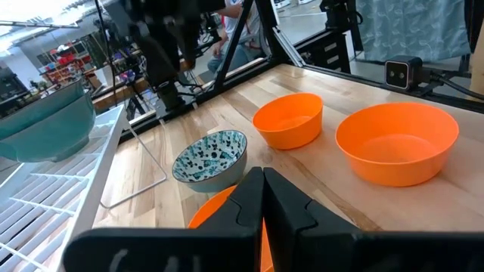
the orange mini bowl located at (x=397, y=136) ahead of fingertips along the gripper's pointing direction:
212 millimeters
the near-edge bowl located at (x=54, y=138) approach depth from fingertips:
145 millimeters
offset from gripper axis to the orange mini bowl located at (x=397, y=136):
right by 195 millimeters, then down by 54 millimeters
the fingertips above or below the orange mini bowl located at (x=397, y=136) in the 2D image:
below
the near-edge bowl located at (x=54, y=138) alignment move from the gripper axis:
left by 212 millimeters, then down by 33 millimeters
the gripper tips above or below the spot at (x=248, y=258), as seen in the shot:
above
